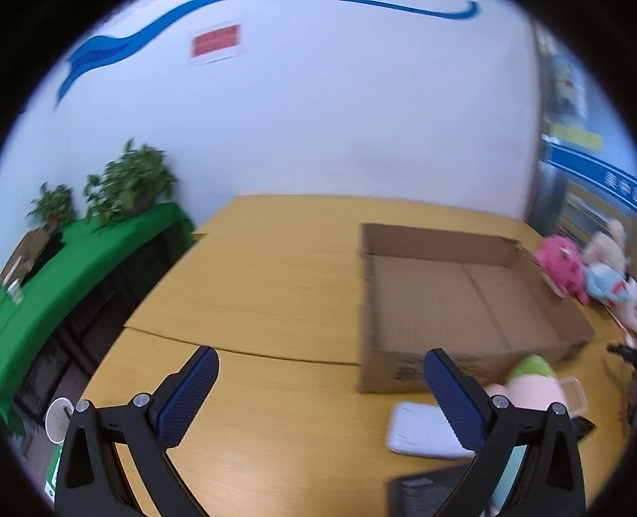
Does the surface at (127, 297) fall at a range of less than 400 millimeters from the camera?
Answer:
no
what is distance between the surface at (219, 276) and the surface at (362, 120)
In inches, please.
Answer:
Around 30 inches, point to point.
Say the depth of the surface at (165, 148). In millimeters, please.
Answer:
About 871 millimeters.
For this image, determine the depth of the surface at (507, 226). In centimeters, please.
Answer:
Around 79 centimeters.
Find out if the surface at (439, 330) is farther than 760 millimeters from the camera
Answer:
no
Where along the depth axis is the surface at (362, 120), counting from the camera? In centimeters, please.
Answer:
About 78 centimeters.
